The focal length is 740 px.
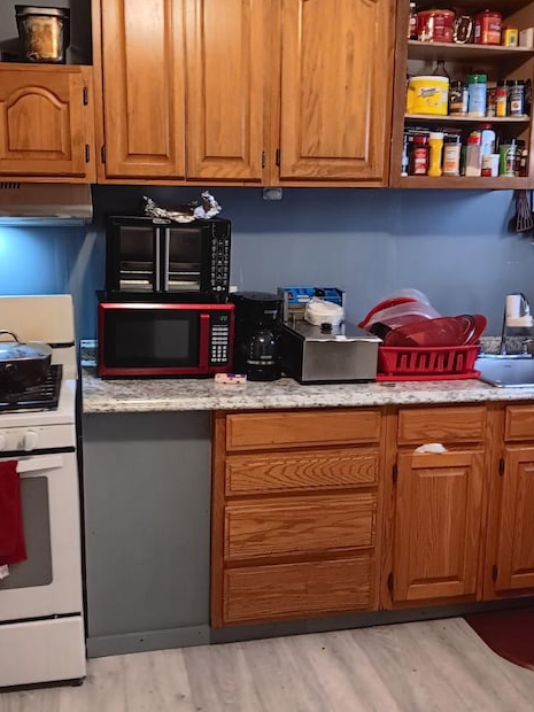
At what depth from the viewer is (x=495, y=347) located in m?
3.16

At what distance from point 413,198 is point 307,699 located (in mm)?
1900

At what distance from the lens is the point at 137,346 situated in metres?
2.46

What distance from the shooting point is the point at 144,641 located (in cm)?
246

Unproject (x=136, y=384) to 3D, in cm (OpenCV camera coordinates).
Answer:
(-43, 9, 245)

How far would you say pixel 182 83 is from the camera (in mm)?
2413

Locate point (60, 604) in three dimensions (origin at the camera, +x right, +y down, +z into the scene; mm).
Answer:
(-618, 742, 2218)

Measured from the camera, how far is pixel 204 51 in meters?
2.42

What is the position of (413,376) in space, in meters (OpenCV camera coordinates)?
(0.52, 0.07, 2.64)

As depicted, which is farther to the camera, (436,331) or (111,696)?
(436,331)

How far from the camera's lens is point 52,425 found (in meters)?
2.11

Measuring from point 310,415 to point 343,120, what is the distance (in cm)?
103

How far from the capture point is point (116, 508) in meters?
2.36

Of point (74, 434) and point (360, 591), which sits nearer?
point (74, 434)

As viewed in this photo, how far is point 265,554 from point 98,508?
57 cm

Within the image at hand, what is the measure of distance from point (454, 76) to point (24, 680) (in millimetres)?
2625

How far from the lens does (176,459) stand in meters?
2.37

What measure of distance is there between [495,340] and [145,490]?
1.65 m

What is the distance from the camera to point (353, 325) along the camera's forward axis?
2.83 metres

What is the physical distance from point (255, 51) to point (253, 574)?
1.74m
